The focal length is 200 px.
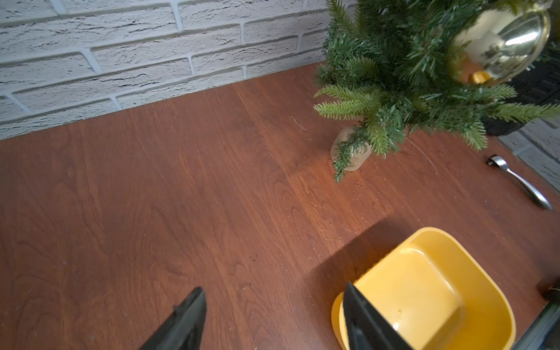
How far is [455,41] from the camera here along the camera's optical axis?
0.17 m

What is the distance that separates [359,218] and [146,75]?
20.96 inches

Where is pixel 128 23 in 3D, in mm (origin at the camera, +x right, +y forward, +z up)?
(-265, 353, 265)

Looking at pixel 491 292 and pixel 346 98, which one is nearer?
pixel 346 98

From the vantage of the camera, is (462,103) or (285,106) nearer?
(462,103)

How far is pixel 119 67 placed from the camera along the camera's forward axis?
0.40 meters

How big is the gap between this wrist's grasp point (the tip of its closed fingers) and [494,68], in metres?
0.23

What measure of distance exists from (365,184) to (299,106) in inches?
9.49

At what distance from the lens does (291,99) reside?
1.676ft

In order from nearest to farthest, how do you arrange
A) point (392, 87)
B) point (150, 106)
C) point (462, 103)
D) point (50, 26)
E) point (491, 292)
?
point (462, 103) → point (392, 87) → point (491, 292) → point (50, 26) → point (150, 106)

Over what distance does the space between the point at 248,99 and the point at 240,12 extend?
16.5 centimetres

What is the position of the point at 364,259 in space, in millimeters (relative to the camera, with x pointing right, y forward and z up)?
(159, 353, -133)

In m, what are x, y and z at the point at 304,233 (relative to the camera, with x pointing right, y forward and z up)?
(0.053, 0.361, -0.091)

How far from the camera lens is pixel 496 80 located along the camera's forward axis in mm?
160

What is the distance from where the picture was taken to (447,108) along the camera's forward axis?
19.6 centimetres

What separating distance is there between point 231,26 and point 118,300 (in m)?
0.53

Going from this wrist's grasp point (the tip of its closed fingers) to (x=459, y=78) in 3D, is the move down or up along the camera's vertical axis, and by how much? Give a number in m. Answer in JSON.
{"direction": "up", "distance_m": 0.133}

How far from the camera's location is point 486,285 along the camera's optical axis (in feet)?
0.97

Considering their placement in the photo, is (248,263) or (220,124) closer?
(248,263)

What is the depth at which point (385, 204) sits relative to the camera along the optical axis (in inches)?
16.00

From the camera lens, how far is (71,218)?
327 millimetres

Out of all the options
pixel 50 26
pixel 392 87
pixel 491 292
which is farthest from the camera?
pixel 50 26

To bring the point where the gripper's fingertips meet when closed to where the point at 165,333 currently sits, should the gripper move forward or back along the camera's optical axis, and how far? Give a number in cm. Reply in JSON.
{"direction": "back", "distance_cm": 3.4}

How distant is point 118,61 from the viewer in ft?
1.27

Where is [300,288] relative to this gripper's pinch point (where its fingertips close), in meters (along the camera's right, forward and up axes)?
(0.040, 0.226, -0.114)

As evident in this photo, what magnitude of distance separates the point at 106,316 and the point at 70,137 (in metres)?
0.33

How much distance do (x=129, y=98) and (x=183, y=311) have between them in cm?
52.6
